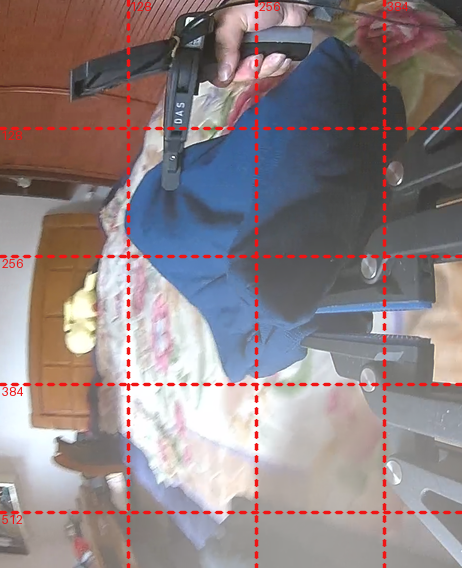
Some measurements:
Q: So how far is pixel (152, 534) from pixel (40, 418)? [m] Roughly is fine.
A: The real-world distance between pixel (152, 534) and pixel (40, 418) is approximately 0.96 m.
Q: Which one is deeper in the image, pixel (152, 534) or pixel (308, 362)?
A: Measured from the camera, the farther of pixel (308, 362) and pixel (152, 534) is pixel (152, 534).
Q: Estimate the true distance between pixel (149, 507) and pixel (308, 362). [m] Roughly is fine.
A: The actual distance between pixel (149, 507) and pixel (308, 362) is close to 1.15 m.
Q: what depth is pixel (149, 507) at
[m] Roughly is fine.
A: The z-distance from the camera to pixel (149, 507) is 0.97 m.
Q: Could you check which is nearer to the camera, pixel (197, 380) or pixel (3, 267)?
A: Measured from the camera, the closer of pixel (197, 380) and pixel (3, 267) is pixel (197, 380).
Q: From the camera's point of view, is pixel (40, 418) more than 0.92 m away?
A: yes
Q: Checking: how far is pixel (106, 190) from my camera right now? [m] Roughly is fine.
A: The distance from the camera to pixel (106, 190) is 1.91 m.
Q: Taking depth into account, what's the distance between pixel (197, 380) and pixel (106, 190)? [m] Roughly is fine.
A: The Euclidean distance from pixel (197, 380) to pixel (106, 190) measures 1.80 m.
